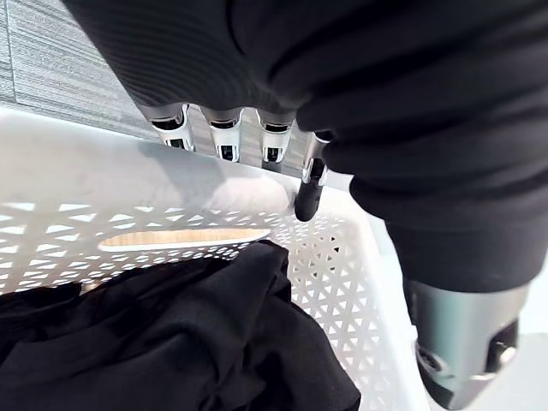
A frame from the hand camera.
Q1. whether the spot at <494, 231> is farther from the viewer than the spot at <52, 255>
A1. no

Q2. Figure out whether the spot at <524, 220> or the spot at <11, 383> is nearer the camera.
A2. the spot at <524, 220>

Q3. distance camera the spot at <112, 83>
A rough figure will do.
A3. about 715 millimetres

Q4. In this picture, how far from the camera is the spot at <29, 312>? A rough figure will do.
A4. about 131 millimetres

